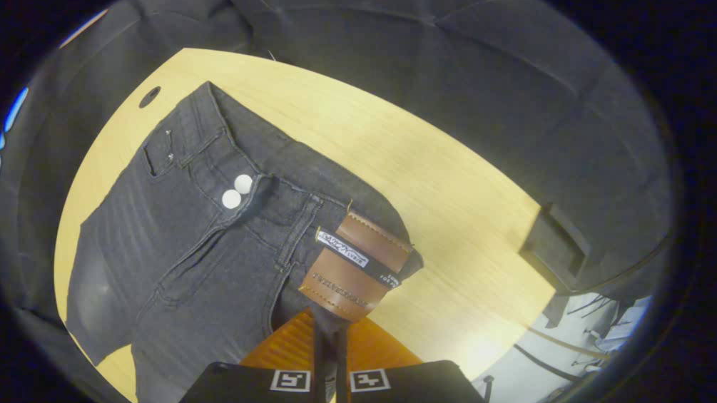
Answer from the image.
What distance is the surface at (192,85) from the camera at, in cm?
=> 24.6 centimetres.
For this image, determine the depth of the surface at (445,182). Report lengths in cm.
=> 18.5 centimetres.
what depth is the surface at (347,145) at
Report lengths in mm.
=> 199 millimetres.
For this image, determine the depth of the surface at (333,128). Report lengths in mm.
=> 204 millimetres.
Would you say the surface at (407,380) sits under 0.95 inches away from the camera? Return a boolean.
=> False
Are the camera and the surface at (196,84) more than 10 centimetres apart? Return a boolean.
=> True
